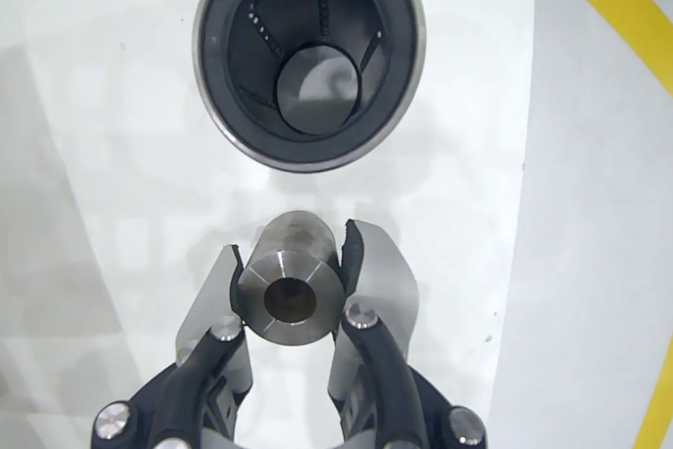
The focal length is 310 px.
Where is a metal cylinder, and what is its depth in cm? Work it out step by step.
Pixel: (289, 283)
Opposite edges: (238, 287), (336, 271)
Apparent size = √((336 - 238)² + (287 - 271)²) = 99 px
Physical size ≈ 3.3 cm
Distance from the camera = focal length × physical size / apparent size = 310 × 3.3 / 99 = 10.3 cm
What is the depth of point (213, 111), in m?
0.069
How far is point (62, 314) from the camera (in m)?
0.190
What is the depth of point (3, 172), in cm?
15.9
